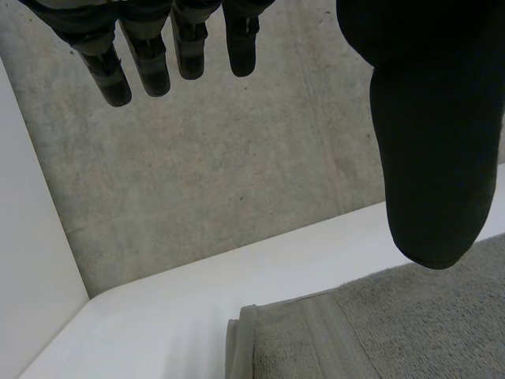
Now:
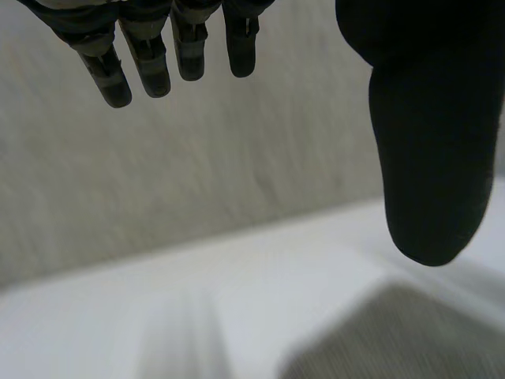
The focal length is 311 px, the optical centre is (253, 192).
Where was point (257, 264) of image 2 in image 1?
[356, 237]
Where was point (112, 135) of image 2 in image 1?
[195, 129]
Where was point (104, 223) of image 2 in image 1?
[192, 216]
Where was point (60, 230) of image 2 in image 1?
[152, 226]
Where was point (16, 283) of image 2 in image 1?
[116, 280]
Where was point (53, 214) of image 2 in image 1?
[145, 210]
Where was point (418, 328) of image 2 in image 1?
out of view
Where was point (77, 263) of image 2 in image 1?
[169, 258]
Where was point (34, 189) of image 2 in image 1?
[128, 187]
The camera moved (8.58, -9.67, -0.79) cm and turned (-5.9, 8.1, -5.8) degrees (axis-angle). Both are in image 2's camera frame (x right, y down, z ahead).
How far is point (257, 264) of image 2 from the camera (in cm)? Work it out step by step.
Same point in image 1: (356, 237)
Lens distortion: small
Corrected for the turn = (356, 237) rotated by (5.9, -8.1, 5.8) degrees = (305, 211)
Parallax in y = 211 - 264 = -53 px
Pixels from centre = 211 - 192 = 19 px
Depth = (focal length * move down - pixels from centre * move ahead) / parallax = (311 * (-9.67) - 19 * (-0.79)) / (-53) = (-3007.37 - (-15.01)) / (-53) = -2992.36 / (-53) = 56.5 cm
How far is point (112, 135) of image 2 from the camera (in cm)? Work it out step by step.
Same point in image 1: (195, 129)
Lens distortion: small
Corrected for the turn = (195, 129) rotated by (5.9, -8.1, 5.8) degrees = (155, 84)
Parallax in y = 84 - 135 = -51 px
Pixels from centre = 84 - 192 = -108 px
Depth = (focal length * move down - pixels from centre * move ahead) / parallax = (311 * (-9.67) - (-108) * (-0.79)) / (-51) = (-3007.37 - 85.32) / (-51) = -3092.69 / (-51) = 60.6 cm
